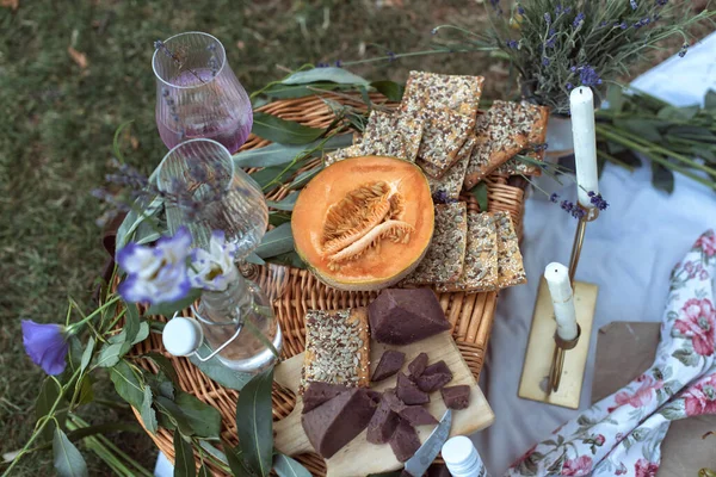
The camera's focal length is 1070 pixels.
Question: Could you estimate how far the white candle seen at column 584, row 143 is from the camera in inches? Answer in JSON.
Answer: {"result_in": 37.3}

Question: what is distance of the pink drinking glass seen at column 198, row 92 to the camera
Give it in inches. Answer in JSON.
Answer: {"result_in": 39.6}

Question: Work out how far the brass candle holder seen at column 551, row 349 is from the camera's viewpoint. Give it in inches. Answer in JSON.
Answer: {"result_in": 46.4}

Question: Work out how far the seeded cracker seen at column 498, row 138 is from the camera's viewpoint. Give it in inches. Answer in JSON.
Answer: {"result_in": 42.5}

